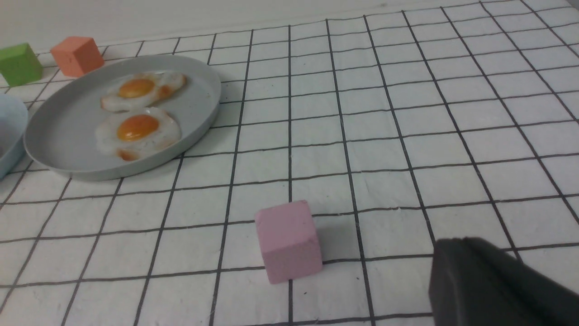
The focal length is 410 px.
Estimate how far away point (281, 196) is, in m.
0.316
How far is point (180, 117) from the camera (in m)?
0.403
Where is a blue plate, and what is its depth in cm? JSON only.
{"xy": [12, 107], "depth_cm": 43.1}
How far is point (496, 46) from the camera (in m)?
0.434
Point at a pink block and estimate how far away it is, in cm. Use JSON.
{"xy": [284, 222], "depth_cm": 25.3}
